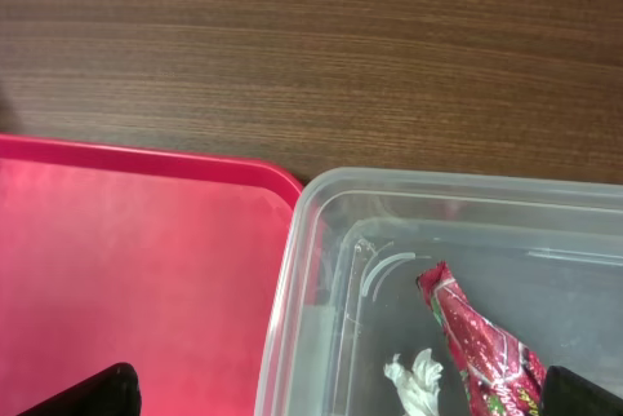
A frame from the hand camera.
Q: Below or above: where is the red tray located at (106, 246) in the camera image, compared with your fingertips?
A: The red tray located at (106, 246) appears above the fingertips in the camera image.
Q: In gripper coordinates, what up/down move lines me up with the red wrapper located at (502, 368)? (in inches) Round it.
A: Move 3 inches down.
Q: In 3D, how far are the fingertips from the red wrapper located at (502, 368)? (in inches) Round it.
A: It's 6 inches.
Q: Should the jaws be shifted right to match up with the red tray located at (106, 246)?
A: No.
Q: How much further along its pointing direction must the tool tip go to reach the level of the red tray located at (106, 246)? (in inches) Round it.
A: Estimated 7 inches.
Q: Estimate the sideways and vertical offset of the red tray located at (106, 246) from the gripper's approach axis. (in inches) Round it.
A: The gripper should go 6 inches left and 2 inches down.
